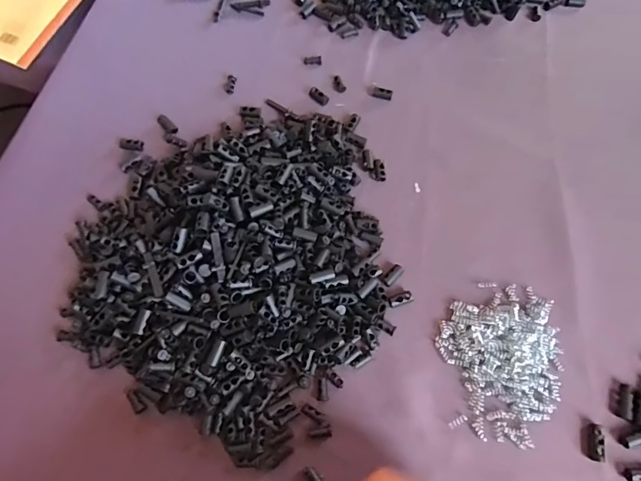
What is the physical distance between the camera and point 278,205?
1.053 ft

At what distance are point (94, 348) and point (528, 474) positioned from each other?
0.314 meters

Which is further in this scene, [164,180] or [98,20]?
[98,20]

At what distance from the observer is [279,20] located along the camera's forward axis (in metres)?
0.426

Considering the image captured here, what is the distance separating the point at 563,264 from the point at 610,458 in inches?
5.60

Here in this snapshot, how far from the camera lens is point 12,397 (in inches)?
12.31

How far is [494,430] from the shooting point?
0.969ft

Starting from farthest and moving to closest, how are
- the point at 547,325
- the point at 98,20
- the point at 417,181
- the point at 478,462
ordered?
the point at 98,20, the point at 417,181, the point at 547,325, the point at 478,462

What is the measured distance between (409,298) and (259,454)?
151 mm

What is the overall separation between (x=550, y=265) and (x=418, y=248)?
108 millimetres

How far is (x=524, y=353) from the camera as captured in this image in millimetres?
303

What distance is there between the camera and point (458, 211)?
0.354m

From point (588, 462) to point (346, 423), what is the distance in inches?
6.74

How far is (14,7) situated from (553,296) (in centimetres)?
56.7

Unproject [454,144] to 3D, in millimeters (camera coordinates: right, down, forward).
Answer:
(119, -85, 375)

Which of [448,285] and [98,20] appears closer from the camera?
[448,285]

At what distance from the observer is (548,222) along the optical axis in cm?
35.3

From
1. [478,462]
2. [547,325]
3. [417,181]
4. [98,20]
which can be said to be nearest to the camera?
[478,462]

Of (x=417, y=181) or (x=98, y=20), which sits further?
(x=98, y=20)

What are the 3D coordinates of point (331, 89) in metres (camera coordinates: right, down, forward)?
(0.011, -0.140, 0.395)

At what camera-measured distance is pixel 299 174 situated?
0.341m

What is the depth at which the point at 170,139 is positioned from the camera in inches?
14.72

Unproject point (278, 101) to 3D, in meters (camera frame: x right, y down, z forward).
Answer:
(-0.038, -0.127, 0.392)
